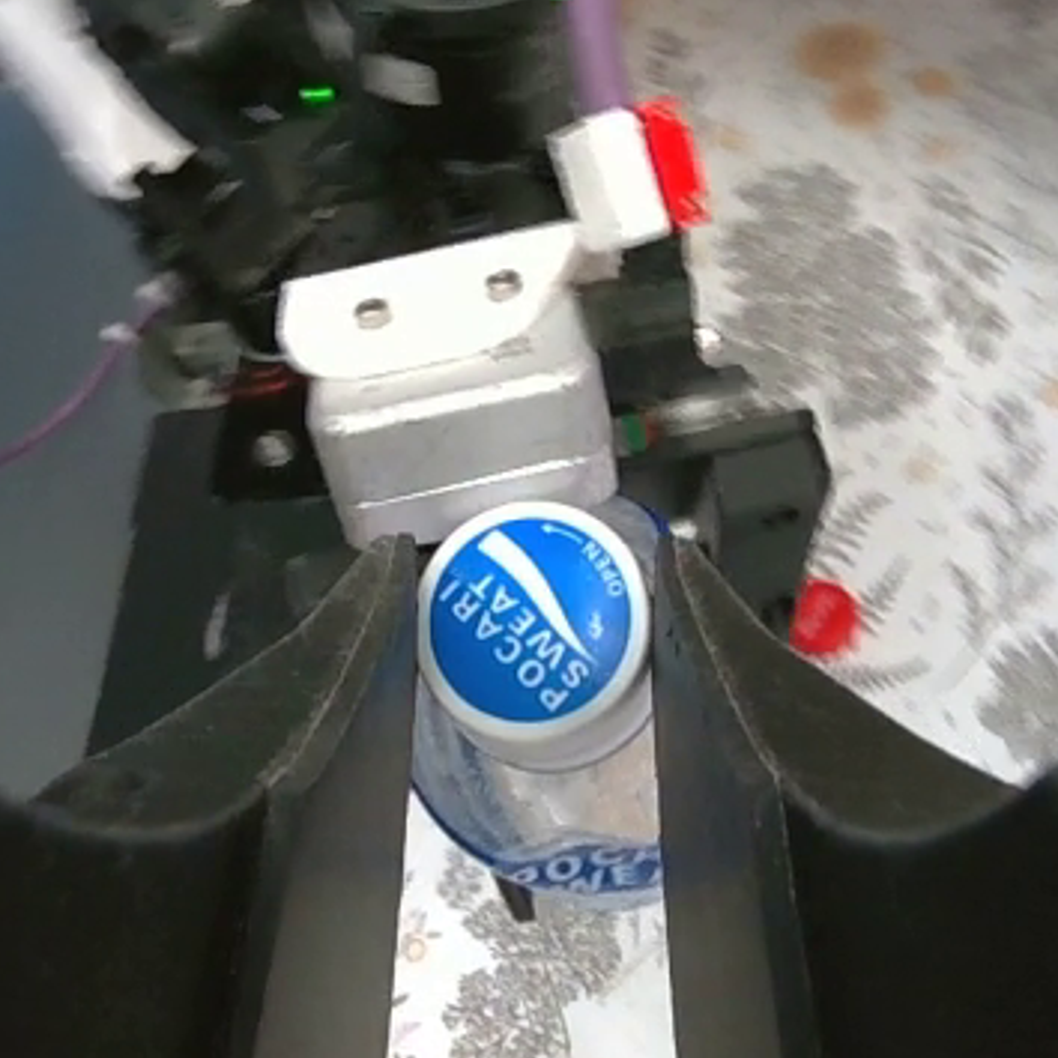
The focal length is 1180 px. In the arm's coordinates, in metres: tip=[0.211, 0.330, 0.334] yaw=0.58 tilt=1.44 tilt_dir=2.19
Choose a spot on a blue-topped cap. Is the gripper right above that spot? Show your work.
Blue-topped cap: pixel (533, 596)
Spot straight below the gripper: (766, 940)
Gap right in the picture ≈ 0.005 m, after correcting for the viewing angle (in raw pixels, the point is left of the landing spot)
Gap up in the picture ≈ -0.011 m, after correcting for the viewing angle (in raw pixels, the point is above the landing spot)
Picture right, in the arm's axes = (cos(yaw), sin(yaw)) = (cos(0.58), sin(0.58)) = (0.836, 0.548)
Picture up, in the arm's axes = (-sin(yaw), cos(yaw)) = (-0.548, 0.836)
Move = gap right × picture right + gap up × picture up = 0.005 × (0.836, 0.548) + (-0.011) × (-0.548, 0.836) = (0.010, -0.006) m
Target = tip + move = (0.211, 0.330) + (0.010, -0.006) = (0.221, 0.324) m
Distance to move = √(0.010² + (-0.006)²) = 0.012 m
Lined up (within 0.02 m)? 0.012 < 0.02, so yes
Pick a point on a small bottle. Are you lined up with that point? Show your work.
Small bottle: pixel (533, 751)
Spot straight below the gripper: (766, 940)
Gap right in the picture ≈ 0.004 m
Gap up in the picture ≈ -0.029 m, after correcting for the viewing angle (in raw pixels, the point is above the landing spot)
Picture right, in the arm's axes = (cos(yaw), sin(yaw)) = (cos(0.58), sin(0.58)) = (0.836, 0.548)
Picture up, in the arm's axes = (-sin(yaw), cos(yaw)) = (-0.548, 0.836)
Move = gap right × picture right + gap up × picture up = 0.004 × (0.836, 0.548) + (-0.029) × (-0.548, 0.836) = (0.019, -0.022) m
Target = tip + move = (0.211, 0.330) + (0.019, -0.022) = (0.230, 0.308) m
Distance to move = √(0.019² + (-0.022)²) = 0.029 m
Lined up (within 0.02 m)? 0.029 ≥ 0.02, so no
